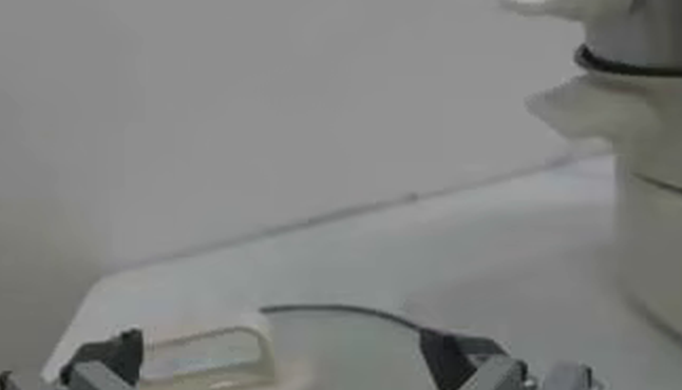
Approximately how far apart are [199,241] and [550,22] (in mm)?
396

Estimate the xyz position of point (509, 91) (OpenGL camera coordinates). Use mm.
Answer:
(158, 99, -694)

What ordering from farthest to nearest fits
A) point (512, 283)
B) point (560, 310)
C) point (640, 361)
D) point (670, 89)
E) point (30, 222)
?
point (30, 222), point (512, 283), point (560, 310), point (640, 361), point (670, 89)

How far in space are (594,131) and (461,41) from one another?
13.42 inches

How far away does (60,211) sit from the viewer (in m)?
0.67

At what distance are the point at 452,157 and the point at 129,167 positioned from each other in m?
0.32

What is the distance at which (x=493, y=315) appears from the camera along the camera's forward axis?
0.46 metres

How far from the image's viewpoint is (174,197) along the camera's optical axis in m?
0.68

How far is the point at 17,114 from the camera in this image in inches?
25.16

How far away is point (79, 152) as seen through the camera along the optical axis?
0.66 meters

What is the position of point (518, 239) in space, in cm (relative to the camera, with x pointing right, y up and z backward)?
(13.5, -3.4, -56.6)

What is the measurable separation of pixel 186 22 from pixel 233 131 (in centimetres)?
11.3

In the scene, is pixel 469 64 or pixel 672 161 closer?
pixel 672 161

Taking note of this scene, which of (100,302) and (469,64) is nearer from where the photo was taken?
(100,302)

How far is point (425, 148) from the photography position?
69.9 cm

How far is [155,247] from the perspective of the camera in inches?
27.26

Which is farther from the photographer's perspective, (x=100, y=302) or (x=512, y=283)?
(x=100, y=302)

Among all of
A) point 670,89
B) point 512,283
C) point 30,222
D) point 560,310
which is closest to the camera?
point 670,89

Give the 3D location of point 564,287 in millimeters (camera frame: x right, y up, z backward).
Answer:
(142, -60, -476)

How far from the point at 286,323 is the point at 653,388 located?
23.4 centimetres

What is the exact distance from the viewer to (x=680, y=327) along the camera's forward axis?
375 millimetres

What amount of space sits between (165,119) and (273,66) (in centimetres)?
11.6

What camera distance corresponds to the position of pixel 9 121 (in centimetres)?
64.0
